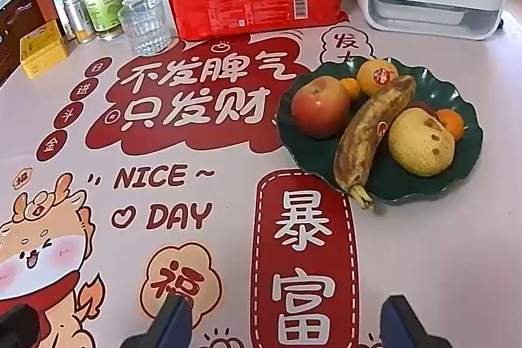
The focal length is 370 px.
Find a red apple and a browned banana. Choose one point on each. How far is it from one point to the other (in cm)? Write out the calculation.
Red apple: at (319, 105), depth ≈ 38.0 cm
Browned banana: at (373, 119), depth ≈ 34.7 cm
Offset in the image plane ≈ 5.4 cm
Depth offset = 38.0 - 34.7 = 3.3 cm
Straight-line distance = sqrt(offset in the image plane^2 + depth offset^2) = sqrt(5.4^2 + 3.3^2) = 6.3 cm
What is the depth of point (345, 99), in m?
0.383
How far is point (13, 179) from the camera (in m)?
0.437
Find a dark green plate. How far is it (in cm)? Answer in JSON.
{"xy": [390, 182], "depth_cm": 36.3}
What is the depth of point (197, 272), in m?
0.337
